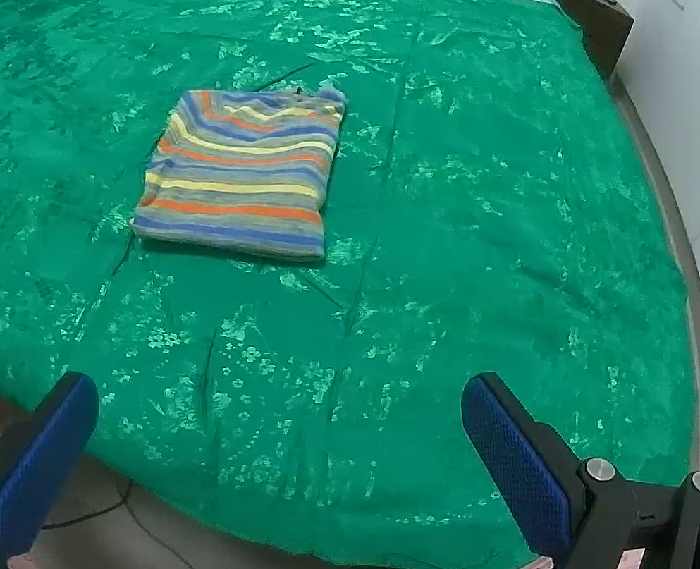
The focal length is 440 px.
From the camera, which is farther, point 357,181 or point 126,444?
point 357,181

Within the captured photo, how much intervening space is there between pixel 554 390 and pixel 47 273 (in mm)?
512

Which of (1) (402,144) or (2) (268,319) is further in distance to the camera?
(1) (402,144)

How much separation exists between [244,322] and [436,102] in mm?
425

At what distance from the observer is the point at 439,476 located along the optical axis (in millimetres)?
333

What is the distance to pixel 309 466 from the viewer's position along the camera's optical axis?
1.067 ft

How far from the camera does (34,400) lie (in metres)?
0.31

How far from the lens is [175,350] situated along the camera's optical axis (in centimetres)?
35.2

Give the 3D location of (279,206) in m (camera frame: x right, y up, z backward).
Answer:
(-0.067, 0.075, -0.411)

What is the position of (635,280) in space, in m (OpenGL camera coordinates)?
(0.356, -0.003, -0.458)

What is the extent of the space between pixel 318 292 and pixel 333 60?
418 millimetres

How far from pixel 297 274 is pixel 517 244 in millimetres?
249

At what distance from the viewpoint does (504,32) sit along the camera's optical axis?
0.79 meters

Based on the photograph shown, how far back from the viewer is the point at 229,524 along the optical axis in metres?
0.33

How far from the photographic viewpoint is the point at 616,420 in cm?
36.1

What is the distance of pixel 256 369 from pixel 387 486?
0.478ft

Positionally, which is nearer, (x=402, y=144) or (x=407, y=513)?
(x=407, y=513)

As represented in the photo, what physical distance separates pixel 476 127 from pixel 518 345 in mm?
320

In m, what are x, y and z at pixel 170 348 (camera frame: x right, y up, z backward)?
(-0.153, -0.057, -0.352)

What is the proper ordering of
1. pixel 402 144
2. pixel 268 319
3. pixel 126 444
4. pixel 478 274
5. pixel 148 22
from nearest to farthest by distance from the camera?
pixel 126 444, pixel 268 319, pixel 478 274, pixel 402 144, pixel 148 22

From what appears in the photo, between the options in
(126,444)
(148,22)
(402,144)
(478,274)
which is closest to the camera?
(126,444)

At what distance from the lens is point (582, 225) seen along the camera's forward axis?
19.37 inches

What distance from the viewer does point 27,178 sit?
423 millimetres
